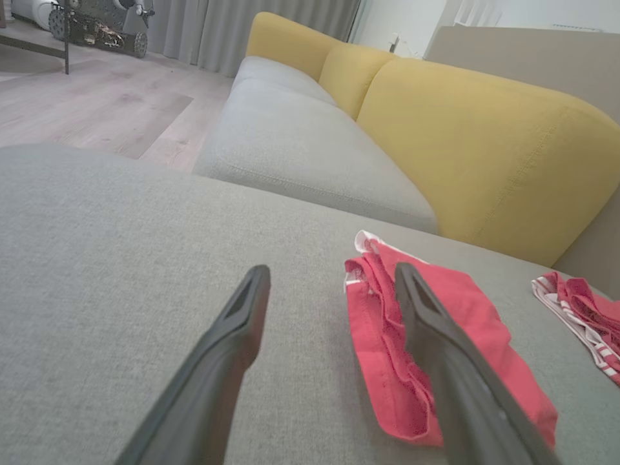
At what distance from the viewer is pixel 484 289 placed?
0.385 metres

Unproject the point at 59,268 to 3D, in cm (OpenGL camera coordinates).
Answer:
(-18.1, -2.6, -23.3)

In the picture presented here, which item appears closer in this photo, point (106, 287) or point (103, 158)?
point (106, 287)

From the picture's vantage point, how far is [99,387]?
17.4cm

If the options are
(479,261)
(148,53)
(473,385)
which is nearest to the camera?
(473,385)

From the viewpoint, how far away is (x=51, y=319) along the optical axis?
0.653 feet

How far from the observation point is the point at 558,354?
12.56 inches

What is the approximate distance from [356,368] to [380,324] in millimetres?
48

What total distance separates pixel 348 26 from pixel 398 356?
383.6 centimetres

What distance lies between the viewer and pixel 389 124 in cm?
123.5

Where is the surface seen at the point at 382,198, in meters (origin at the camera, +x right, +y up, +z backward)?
(0.159, 0.074, -0.691)

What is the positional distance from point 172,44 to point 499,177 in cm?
356.9

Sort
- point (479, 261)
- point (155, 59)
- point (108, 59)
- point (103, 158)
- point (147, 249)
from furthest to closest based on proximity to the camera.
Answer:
point (155, 59)
point (108, 59)
point (479, 261)
point (103, 158)
point (147, 249)

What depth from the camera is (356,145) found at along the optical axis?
94.6 centimetres

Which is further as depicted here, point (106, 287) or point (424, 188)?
point (424, 188)

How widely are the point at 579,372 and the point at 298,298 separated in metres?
0.313

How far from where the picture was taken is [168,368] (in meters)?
0.194

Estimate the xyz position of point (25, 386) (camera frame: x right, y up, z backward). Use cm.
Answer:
(-15.0, -8.1, -16.5)

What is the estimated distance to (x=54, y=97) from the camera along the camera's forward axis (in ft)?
4.846

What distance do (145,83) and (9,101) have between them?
982 mm

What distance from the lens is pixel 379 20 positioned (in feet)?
8.338

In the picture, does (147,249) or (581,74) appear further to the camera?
(581,74)

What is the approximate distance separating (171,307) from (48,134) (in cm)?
132.6
